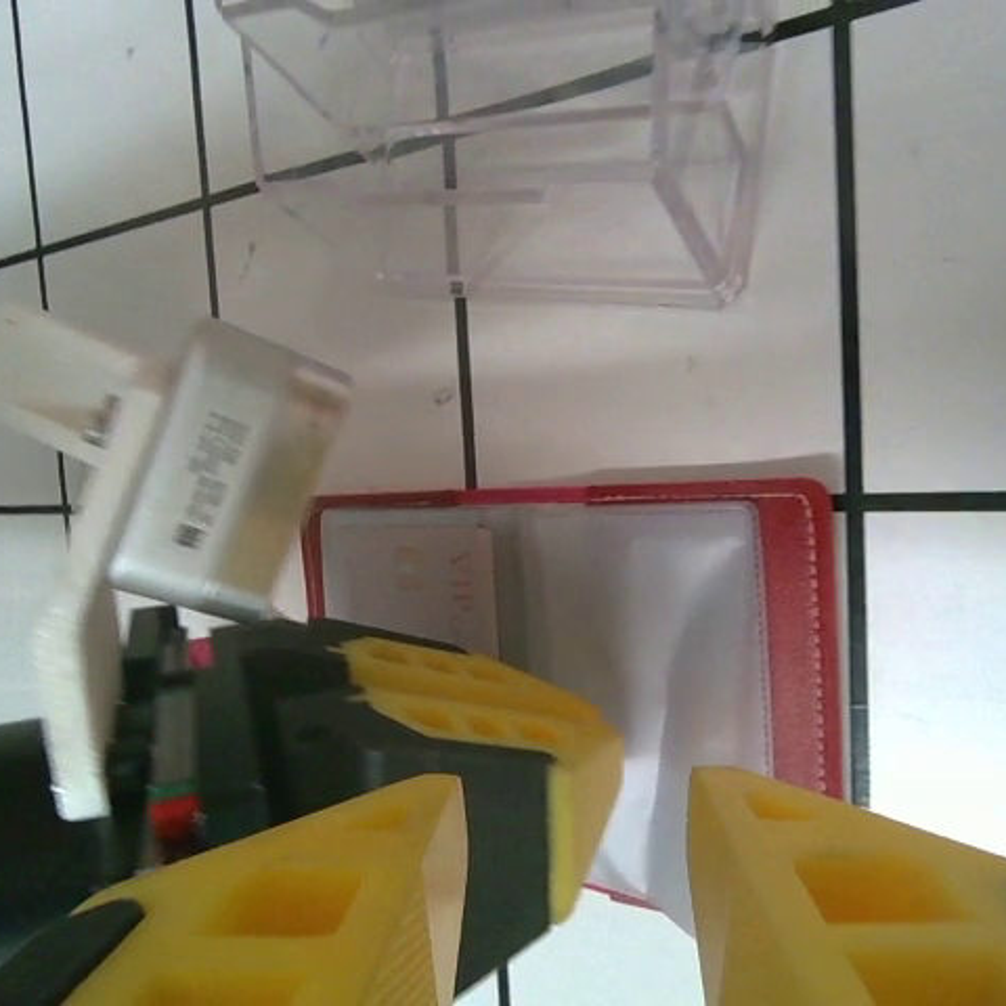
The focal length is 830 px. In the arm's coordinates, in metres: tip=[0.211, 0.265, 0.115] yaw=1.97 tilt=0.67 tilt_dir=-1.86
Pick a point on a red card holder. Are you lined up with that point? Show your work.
Red card holder: pixel (805, 629)
Spot straight below the gripper: (812, 644)
Error right in the picture ≈ -0.001 m
Error up in the picture ≈ 0.004 m
Picture right, in the arm's axes = (cos(yaw), sin(yaw)) = (cos(1.97), sin(1.97)) = (-0.389, 0.921)
Picture up, in the arm's axes = (-sin(yaw), cos(yaw)) = (-0.921, -0.389)
Move = error right × picture right + error up × picture up = -0.001 × (-0.389, 0.921) + 0.004 × (-0.921, -0.389) = (-0.003, -0.002) m
Target = tip + move = (0.211, 0.265) + (-0.003, -0.002) = (0.208, 0.263) m
Distance to move = √((-0.003)² + (-0.002)²) = 0.004 m
Lined up (within 0.02 m)? 0.004 < 0.02, so yes
